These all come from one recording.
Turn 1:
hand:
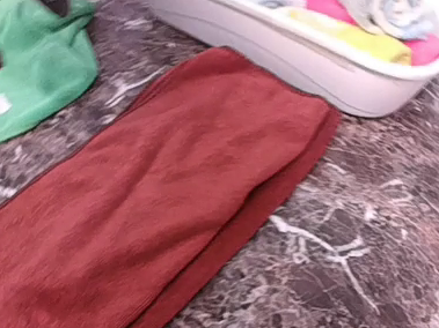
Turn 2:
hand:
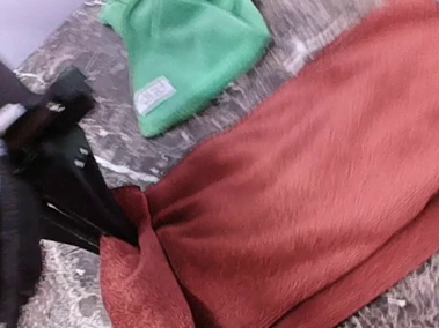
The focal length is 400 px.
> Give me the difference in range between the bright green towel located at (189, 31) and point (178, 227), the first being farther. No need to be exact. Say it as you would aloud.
twelve centimetres
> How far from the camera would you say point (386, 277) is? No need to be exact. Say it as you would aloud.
sixteen centimetres
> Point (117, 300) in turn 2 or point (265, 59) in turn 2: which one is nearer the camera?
point (117, 300) in turn 2
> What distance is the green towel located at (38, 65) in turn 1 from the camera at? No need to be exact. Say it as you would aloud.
thirty-five centimetres
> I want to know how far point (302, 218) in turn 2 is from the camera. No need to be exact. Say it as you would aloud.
nineteen centimetres
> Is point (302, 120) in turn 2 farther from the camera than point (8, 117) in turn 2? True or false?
true
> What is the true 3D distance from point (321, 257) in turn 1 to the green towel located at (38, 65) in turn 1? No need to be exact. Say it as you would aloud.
thirty-one centimetres
